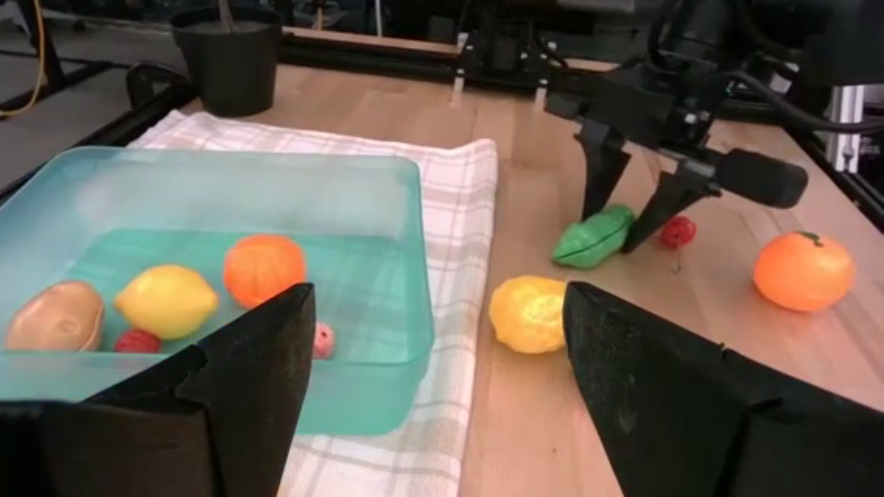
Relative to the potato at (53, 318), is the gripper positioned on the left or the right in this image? right
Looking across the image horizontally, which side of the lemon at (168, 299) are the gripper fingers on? right
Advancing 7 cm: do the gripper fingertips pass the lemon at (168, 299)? no
